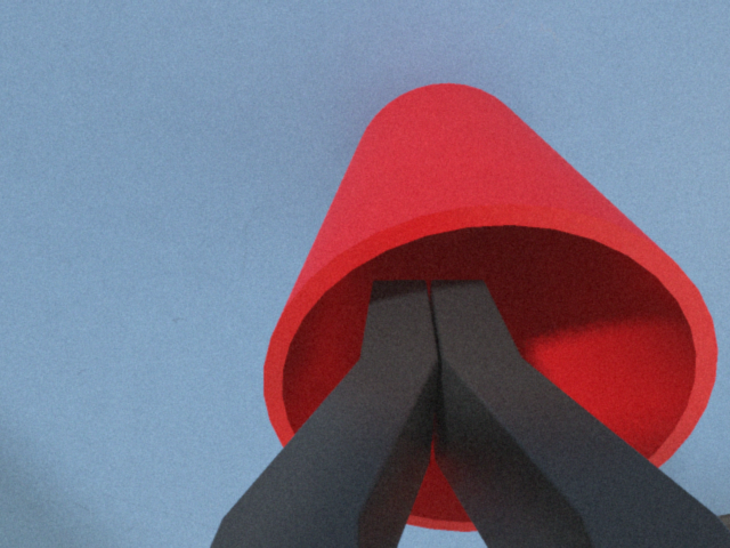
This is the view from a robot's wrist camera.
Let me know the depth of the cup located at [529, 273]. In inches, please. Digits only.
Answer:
5.9
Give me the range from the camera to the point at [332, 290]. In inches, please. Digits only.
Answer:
5.0
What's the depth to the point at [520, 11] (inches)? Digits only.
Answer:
5.7
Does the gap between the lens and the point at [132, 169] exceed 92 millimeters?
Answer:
Yes.
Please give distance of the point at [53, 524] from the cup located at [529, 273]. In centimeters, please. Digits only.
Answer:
24.4
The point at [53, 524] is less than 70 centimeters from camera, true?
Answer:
Yes.
